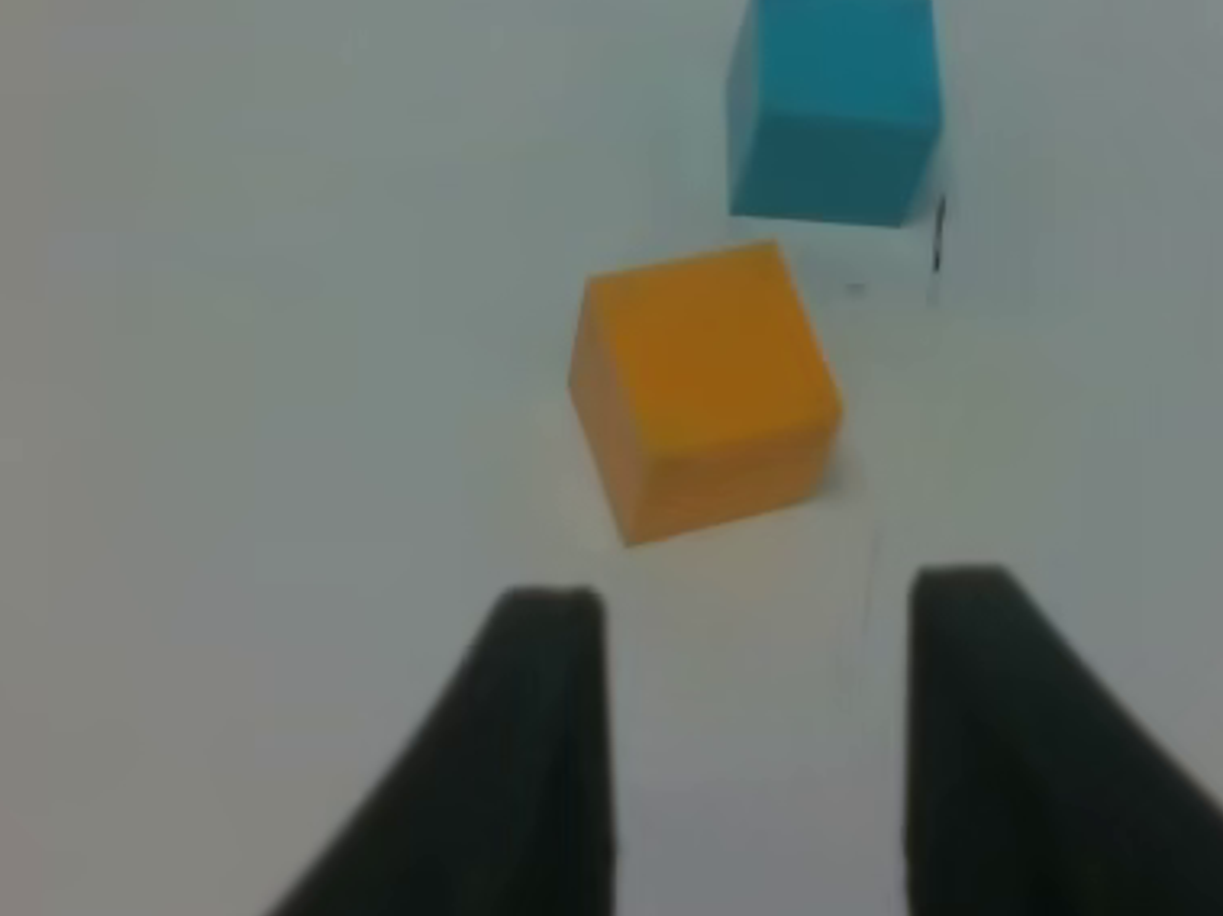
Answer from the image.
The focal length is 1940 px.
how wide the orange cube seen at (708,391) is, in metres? Somewhere near 0.051 m.
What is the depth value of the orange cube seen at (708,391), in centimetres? I'd say 36.7 cm.
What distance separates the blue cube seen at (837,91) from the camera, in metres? Somewhere near 0.415 m.
